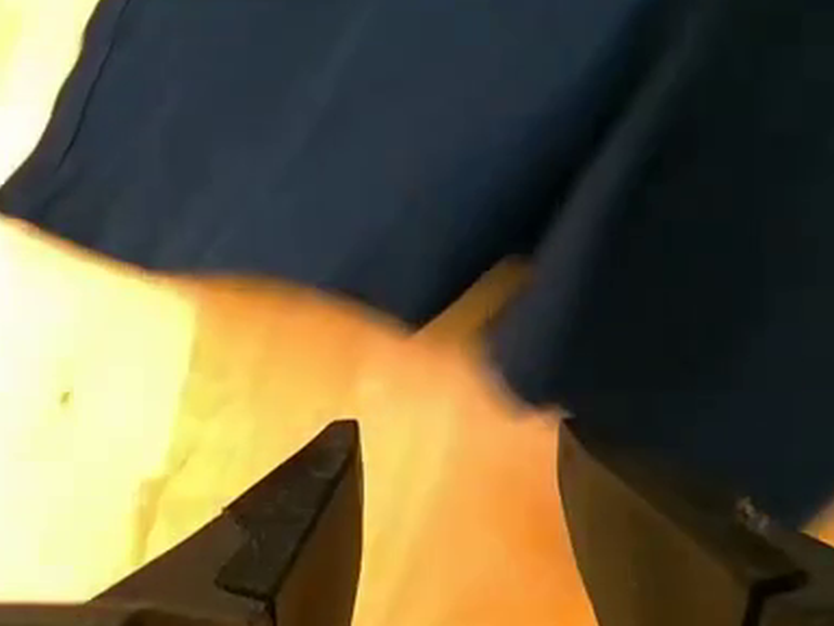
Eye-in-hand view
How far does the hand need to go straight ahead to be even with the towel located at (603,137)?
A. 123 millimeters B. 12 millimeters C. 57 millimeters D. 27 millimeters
C. 57 millimeters
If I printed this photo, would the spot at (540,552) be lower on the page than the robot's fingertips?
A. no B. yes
B. yes
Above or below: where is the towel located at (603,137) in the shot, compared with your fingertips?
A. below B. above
B. above
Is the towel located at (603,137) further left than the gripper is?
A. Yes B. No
B. No
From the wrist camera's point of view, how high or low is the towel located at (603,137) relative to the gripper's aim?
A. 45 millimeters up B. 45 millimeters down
A. 45 millimeters up
